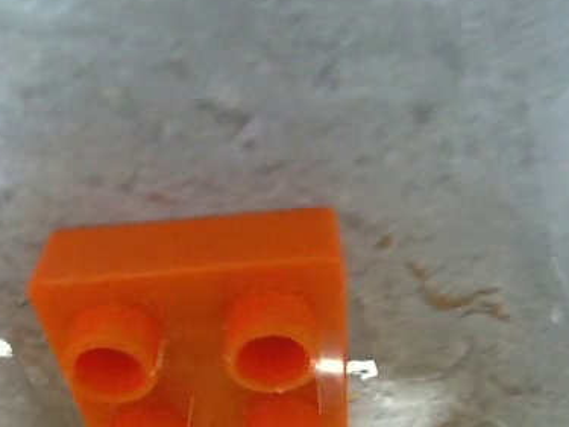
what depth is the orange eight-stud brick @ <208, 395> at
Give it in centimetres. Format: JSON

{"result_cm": 6.7}

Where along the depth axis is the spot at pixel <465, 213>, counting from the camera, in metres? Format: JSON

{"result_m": 0.065}

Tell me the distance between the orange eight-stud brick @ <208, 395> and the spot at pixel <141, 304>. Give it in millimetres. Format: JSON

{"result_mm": 15}

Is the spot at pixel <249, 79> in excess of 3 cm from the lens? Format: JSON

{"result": true}

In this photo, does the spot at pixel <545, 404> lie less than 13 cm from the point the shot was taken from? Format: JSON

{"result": true}

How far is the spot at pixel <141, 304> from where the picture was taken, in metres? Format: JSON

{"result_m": 0.060}

